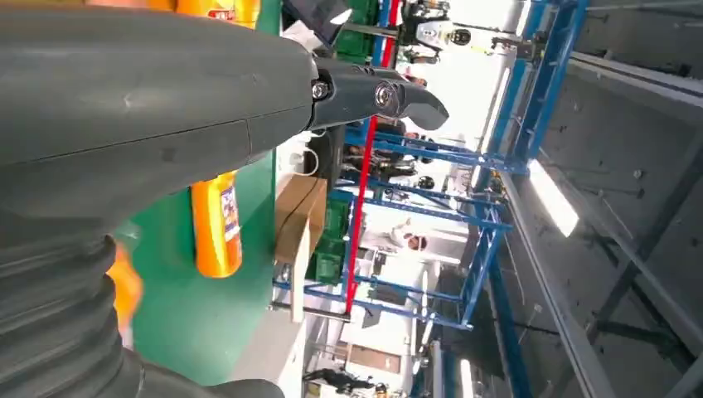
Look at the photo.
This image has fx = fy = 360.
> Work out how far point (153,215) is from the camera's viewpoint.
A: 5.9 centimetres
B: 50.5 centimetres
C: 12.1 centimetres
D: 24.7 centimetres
B: 50.5 centimetres
